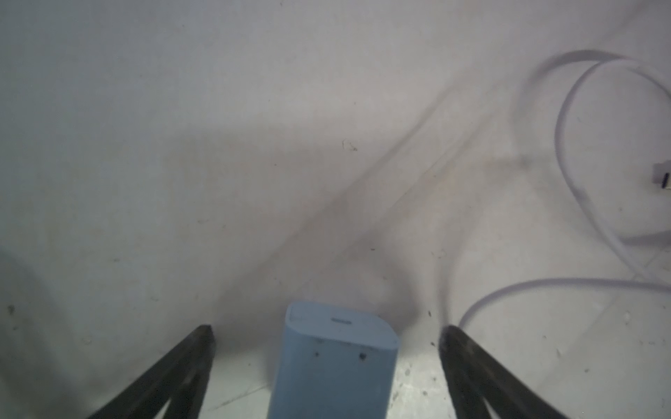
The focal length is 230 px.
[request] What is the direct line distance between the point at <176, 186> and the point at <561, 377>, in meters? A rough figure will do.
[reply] 0.20
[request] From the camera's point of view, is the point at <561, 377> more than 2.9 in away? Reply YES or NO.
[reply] YES
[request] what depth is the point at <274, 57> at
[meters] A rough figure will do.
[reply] 0.11
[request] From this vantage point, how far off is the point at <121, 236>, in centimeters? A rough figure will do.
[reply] 10
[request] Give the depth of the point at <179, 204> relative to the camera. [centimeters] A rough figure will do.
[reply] 10
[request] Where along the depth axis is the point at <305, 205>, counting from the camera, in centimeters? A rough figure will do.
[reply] 11
